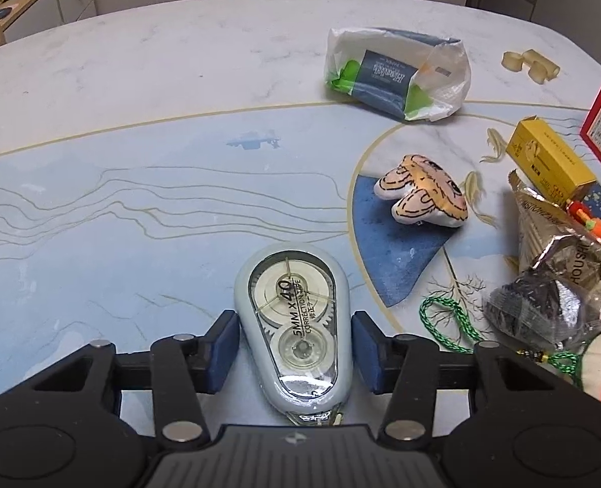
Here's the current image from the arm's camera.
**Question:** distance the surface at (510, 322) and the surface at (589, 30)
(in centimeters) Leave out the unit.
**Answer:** 250.1

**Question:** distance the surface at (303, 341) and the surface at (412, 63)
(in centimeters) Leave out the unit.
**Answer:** 21.9

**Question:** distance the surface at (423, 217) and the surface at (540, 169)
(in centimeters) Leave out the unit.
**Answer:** 12.6

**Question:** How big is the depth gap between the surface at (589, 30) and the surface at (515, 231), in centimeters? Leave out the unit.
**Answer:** 128.8

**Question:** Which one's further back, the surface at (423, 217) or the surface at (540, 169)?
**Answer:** surface at (540, 169)

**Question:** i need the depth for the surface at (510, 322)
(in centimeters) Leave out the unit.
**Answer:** 16.0

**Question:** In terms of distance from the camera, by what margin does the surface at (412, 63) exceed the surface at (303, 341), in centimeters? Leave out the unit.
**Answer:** 10.9

